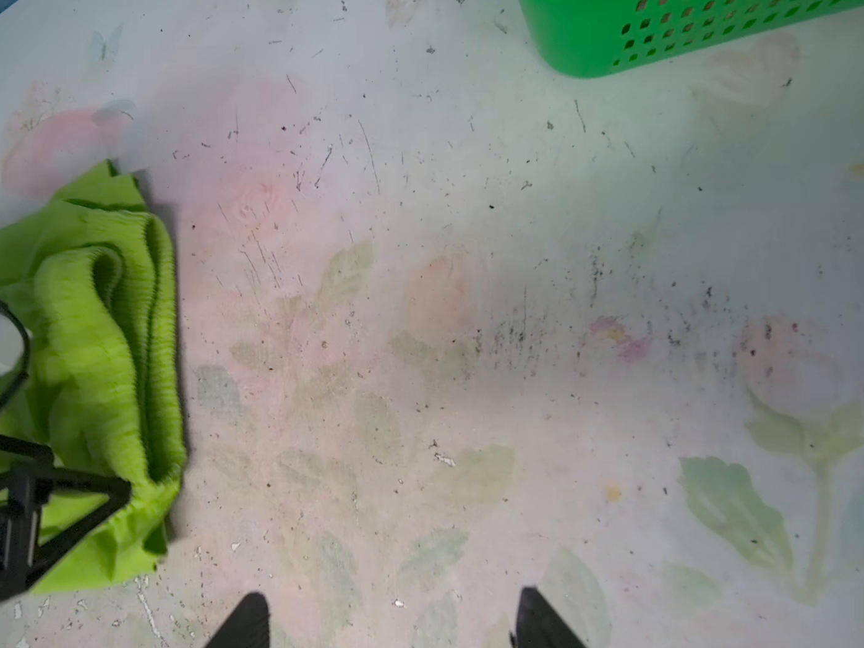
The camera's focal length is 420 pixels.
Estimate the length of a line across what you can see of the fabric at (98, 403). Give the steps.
Real size ~ 29.3 cm
Endpoints: (33, 214), (155, 567)
Size in pixels = sqrt((155 - 33)**2 + (567 - 214)**2) = 373 px
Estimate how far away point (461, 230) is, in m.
0.236
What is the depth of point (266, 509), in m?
0.263
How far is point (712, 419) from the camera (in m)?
0.186
